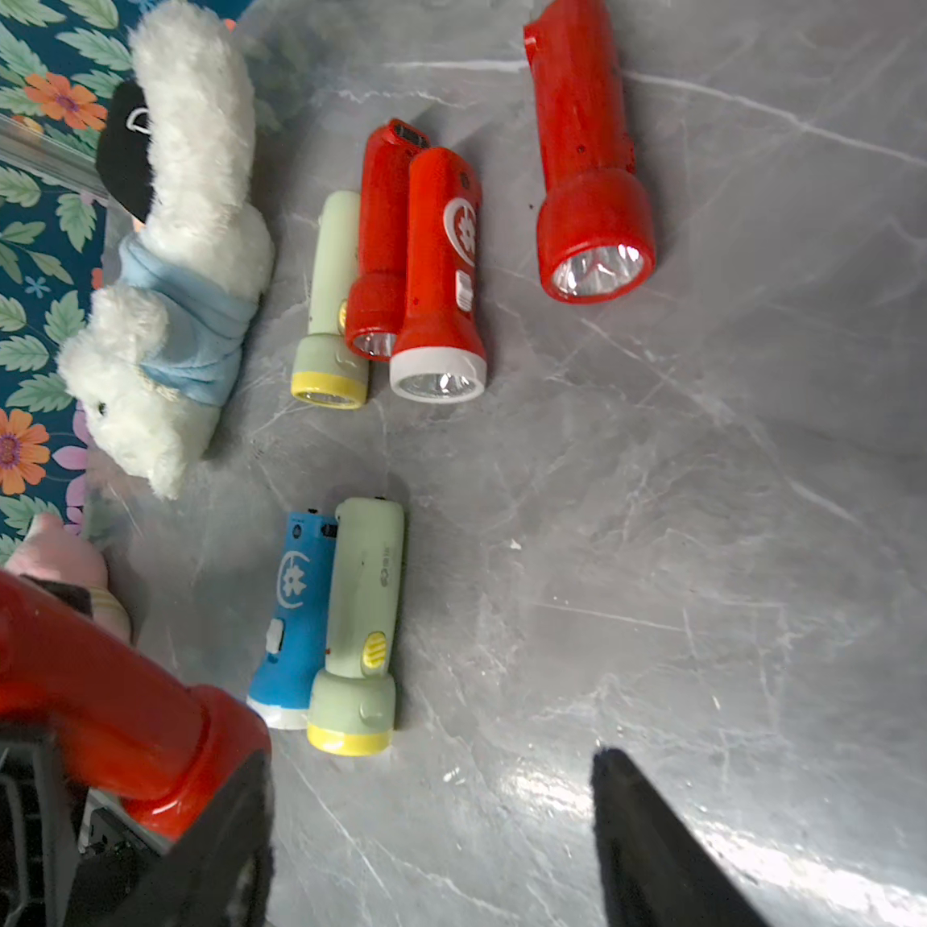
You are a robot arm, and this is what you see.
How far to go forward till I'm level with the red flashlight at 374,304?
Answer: 22.9 centimetres
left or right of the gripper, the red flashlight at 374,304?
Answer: Left
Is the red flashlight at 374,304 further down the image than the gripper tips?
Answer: No
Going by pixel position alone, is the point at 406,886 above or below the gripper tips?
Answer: Below
